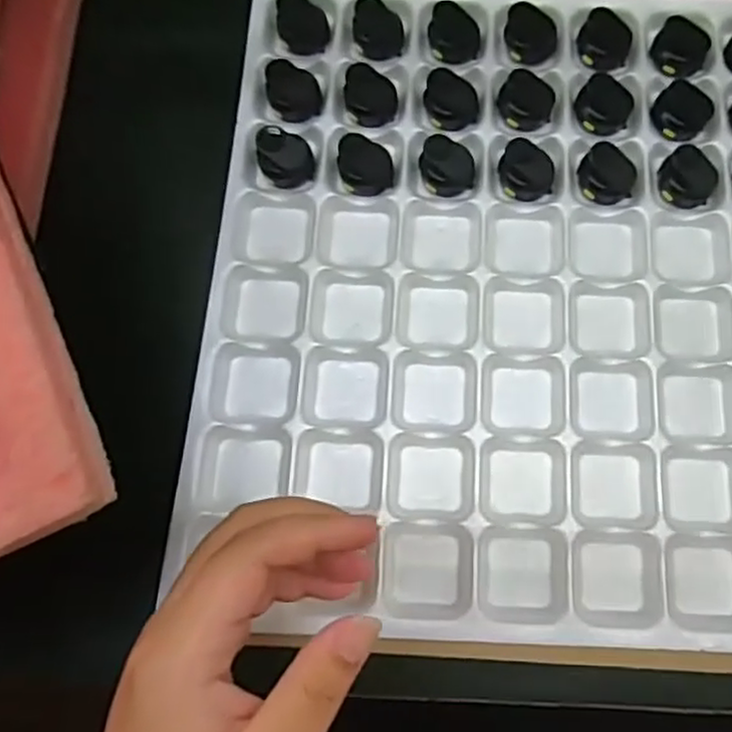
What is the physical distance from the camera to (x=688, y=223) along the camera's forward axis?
1.156 feet

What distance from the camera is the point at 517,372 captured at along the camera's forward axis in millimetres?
348

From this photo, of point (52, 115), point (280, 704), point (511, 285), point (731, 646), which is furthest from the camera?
point (52, 115)

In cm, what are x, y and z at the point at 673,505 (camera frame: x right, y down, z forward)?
(15.2, 6.9, 32.5)

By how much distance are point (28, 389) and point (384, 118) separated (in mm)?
244

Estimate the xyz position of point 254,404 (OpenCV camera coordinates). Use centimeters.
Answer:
(-5.6, 1.9, 36.4)

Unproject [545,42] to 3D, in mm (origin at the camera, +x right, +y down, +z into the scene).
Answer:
(103, -185, 374)

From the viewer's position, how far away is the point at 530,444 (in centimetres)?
33.1

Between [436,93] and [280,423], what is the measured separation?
19.7cm

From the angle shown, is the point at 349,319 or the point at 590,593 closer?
the point at 590,593

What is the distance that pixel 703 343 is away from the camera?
0.343 meters

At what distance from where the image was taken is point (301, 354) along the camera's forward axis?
35.1 centimetres

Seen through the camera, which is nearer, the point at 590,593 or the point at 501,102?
the point at 590,593

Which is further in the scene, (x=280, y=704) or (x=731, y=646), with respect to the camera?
(x=731, y=646)

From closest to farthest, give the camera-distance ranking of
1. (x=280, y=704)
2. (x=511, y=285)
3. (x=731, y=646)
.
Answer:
(x=280, y=704) → (x=731, y=646) → (x=511, y=285)

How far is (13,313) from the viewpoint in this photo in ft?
0.769

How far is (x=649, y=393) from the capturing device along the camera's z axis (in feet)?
1.094

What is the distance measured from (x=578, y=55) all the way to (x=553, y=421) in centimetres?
21.4

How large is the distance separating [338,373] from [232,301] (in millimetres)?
68

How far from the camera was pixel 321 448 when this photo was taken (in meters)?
0.349

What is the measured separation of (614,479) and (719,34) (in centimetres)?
26.6

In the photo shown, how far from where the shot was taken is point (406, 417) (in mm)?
349
